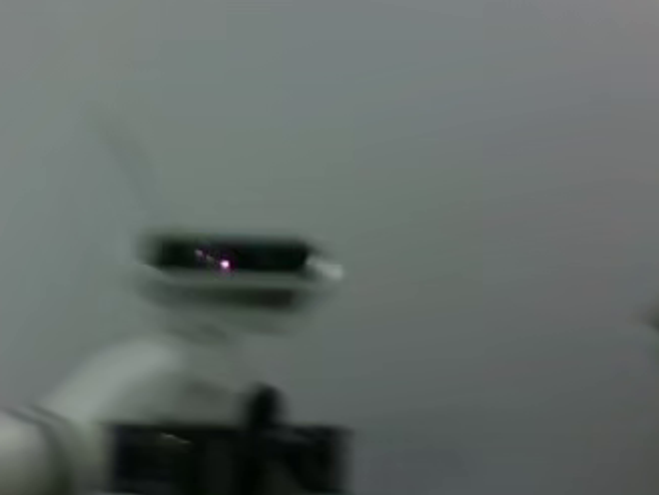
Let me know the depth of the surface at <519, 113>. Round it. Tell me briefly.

77 centimeters from the camera.

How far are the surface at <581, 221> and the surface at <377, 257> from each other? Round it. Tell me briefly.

Roughly 13 centimeters in a straight line.

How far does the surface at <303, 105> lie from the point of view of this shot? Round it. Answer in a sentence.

It's roughly 73 centimeters from the lens.

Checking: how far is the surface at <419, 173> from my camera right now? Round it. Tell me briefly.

Maybe 74 centimeters.

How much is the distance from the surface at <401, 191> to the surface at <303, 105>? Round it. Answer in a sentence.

I'd say 8 centimeters.

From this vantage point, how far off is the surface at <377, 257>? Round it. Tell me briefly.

Maybe 73 centimeters.

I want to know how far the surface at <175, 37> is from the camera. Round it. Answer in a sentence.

The camera is 72 centimeters from the surface at <175, 37>.

